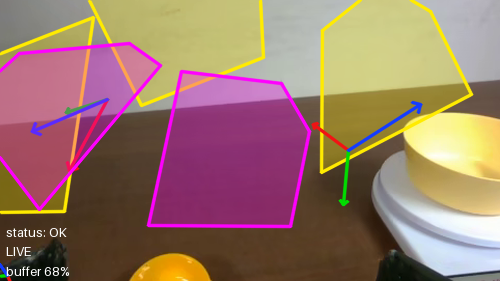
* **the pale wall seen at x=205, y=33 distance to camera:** 56 cm.
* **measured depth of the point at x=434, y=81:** 65 cm.
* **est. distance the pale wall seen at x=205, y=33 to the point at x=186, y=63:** 6 cm.
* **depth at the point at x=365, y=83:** 64 cm.
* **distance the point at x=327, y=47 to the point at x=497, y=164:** 33 cm.
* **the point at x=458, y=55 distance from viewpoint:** 63 cm.
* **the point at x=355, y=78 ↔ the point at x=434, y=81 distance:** 16 cm.
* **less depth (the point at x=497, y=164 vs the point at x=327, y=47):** The point at x=497, y=164.
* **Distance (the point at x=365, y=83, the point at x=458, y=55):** 17 cm.
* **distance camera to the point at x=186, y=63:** 58 cm.
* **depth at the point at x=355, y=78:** 63 cm.
